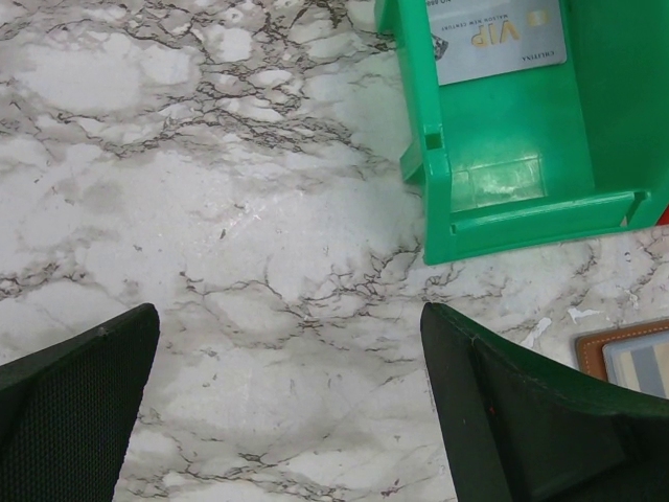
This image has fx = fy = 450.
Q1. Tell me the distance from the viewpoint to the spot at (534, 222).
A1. 233mm

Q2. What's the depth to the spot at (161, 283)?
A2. 279mm

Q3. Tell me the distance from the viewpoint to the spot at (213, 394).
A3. 279mm

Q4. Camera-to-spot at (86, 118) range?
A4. 280mm

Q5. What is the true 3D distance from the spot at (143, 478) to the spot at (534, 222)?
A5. 279mm

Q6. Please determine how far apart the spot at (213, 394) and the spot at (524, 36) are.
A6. 284mm

